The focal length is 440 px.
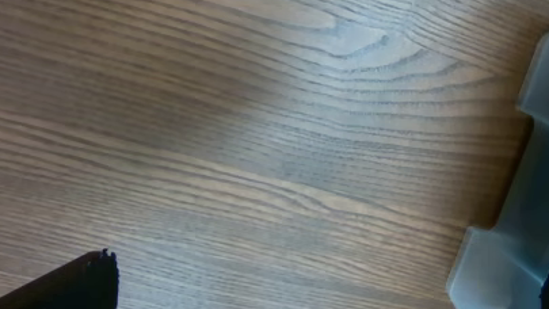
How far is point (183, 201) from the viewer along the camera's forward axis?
32.5 cm

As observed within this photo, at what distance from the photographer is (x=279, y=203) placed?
0.330m

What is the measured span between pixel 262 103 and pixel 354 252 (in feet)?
0.453

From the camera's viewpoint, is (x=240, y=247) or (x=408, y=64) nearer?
(x=408, y=64)

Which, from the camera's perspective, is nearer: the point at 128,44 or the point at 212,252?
the point at 128,44

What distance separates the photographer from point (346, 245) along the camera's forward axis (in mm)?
344

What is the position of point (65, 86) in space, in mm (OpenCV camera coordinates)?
(-133, -45, 297)

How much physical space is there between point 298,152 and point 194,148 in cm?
7.3

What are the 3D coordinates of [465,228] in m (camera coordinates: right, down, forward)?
(0.156, 0.061, 0.348)

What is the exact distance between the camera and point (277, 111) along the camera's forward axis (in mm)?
311

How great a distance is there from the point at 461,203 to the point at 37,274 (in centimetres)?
31.6

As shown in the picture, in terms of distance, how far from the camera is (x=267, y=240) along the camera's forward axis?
338mm

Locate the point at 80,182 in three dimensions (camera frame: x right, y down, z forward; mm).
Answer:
(-129, 18, 316)

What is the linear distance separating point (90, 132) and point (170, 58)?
0.236 ft

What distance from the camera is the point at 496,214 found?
0.346 meters

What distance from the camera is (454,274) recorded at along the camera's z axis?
35.8 centimetres

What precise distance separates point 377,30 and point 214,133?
13.4 cm

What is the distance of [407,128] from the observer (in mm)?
320

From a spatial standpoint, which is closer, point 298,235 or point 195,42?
point 195,42

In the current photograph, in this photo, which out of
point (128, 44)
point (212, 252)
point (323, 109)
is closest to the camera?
point (128, 44)

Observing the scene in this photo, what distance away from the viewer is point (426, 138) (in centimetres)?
32.4

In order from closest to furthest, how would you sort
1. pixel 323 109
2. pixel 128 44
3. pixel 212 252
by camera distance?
pixel 128 44 → pixel 323 109 → pixel 212 252

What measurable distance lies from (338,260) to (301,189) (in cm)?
6.8
